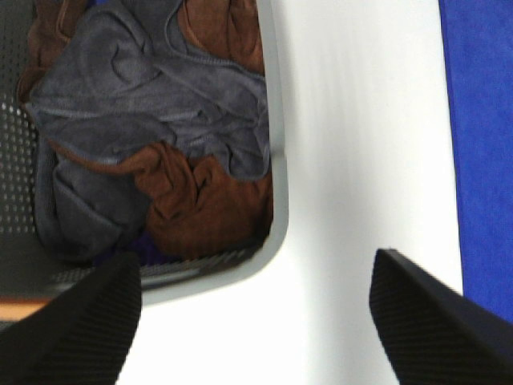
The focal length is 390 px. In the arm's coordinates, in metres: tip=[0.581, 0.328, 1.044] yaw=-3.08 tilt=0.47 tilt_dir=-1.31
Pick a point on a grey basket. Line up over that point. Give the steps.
Grey basket: at (276, 201)
Where the gripper would land: (270, 246)
Offset right in the picture ≈ 0.004 m
Offset up in the picture ≈ 0.028 m
Picture right, in the arm's axes = (cos(yaw), sin(yaw)) = (cos(-3.08), sin(-3.08)) = (-0.998, -0.062)
Picture up, in the arm's axes = (-sin(yaw), cos(yaw)) = (0.062, -0.998)
Move = offset right · picture right + offset up · picture up = 0.004 · (-0.998, -0.062) + 0.028 · (0.062, -0.998) = (-0.002, -0.028) m
Target = tip + move = (0.581, 0.328) + (-0.002, -0.028) = (0.579, 0.300) m
Length of the move = √((-0.002)² + (-0.028)²) = 0.028 m
Lined up to begin with (within 0.02 m)? 0.028 ≥ 0.02, so no
